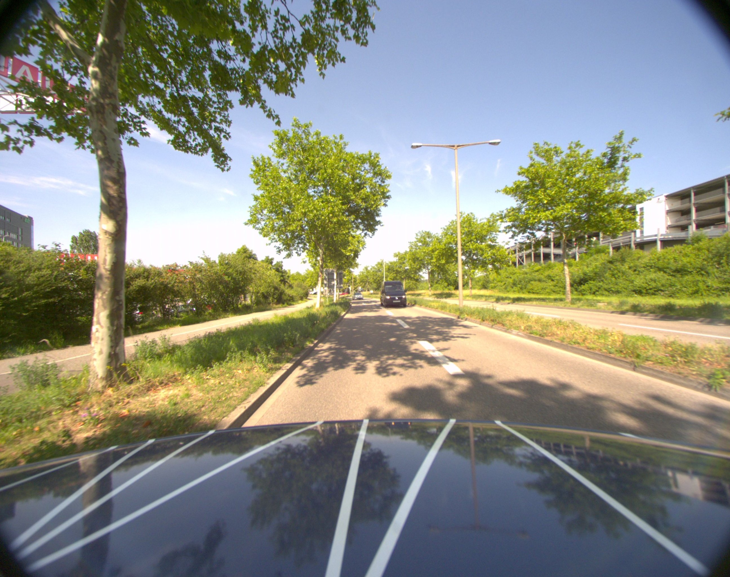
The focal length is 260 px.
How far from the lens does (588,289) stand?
96.7 feet

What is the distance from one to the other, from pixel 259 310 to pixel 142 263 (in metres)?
11.7

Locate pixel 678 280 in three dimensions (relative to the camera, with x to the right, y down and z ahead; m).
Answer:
(26.02, -0.90, 21.40)

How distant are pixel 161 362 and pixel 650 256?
41.7 metres

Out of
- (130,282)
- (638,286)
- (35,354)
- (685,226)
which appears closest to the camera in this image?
(35,354)

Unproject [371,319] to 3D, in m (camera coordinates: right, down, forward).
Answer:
(0.30, 1.64, 14.82)

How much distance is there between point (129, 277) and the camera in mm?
11286

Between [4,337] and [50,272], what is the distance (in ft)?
7.87

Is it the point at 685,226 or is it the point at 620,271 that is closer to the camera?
the point at 620,271

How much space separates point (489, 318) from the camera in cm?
1019

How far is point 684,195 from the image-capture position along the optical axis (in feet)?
185

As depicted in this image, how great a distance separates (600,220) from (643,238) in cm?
6836

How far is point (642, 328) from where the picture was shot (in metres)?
9.27

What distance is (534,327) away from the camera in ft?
29.0

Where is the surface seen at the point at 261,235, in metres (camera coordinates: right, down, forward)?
(-6.86, -3.62, 16.73)

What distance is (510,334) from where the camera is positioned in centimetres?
817

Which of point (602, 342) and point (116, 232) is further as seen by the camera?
point (602, 342)

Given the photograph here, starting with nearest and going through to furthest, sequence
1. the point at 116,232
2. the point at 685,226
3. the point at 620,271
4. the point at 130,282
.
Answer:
1. the point at 116,232
2. the point at 130,282
3. the point at 620,271
4. the point at 685,226

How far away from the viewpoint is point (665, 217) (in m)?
57.2

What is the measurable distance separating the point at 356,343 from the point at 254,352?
3.12 meters

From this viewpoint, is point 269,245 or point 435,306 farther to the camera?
point 435,306

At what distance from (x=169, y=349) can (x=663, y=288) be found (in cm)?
3468

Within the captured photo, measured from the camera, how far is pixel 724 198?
47373mm
